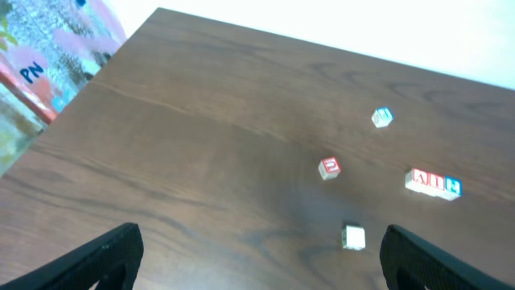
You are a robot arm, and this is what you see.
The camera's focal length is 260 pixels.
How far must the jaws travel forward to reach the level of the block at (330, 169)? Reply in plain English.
The approach depth from the fingertips to the block at (330, 169) is about 0.366 metres.

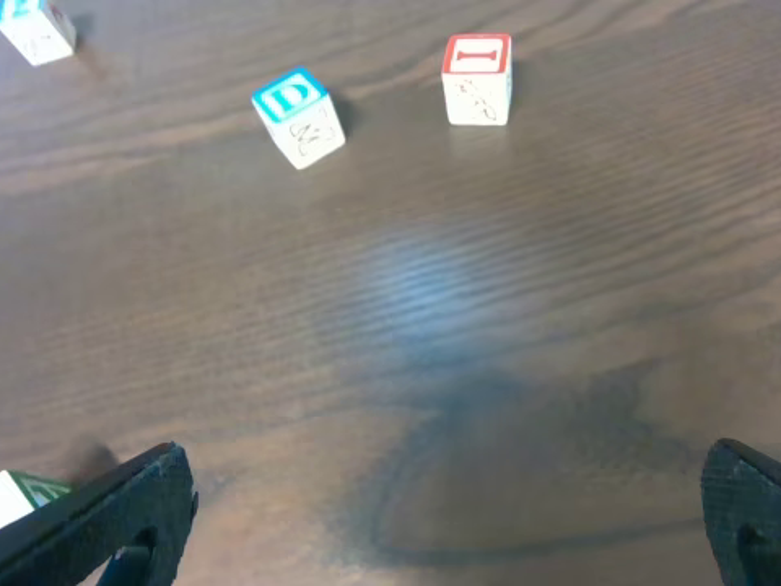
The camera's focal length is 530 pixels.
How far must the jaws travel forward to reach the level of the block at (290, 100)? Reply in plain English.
The approach depth from the fingertips to the block at (290, 100) is about 0.191 metres.

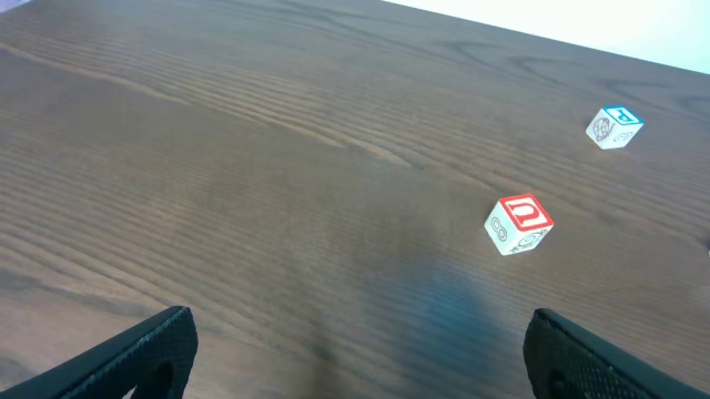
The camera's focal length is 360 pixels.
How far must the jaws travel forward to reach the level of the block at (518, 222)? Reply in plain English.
The approach depth from the fingertips to the block at (518, 222) is about 0.147 metres.

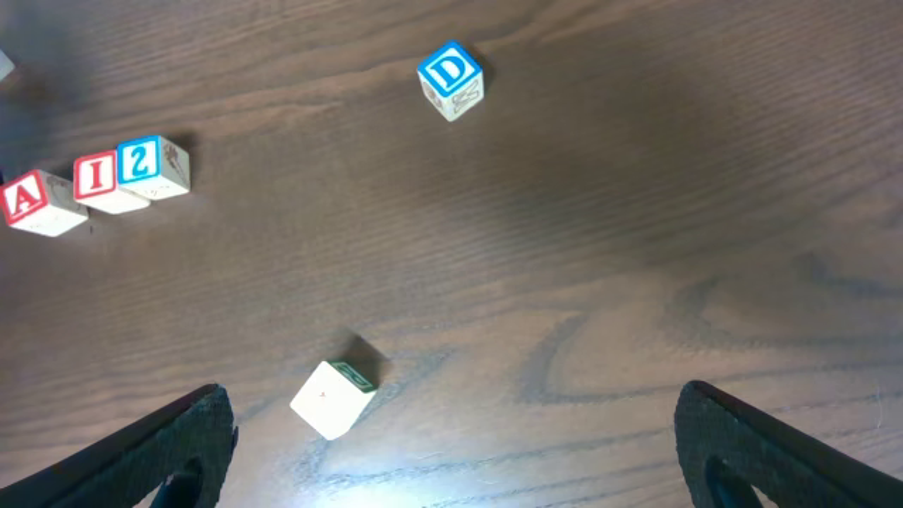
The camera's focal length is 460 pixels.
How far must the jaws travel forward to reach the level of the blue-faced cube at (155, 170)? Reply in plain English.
The approach depth from the fingertips to the blue-faced cube at (155, 170) is about 0.207 metres.

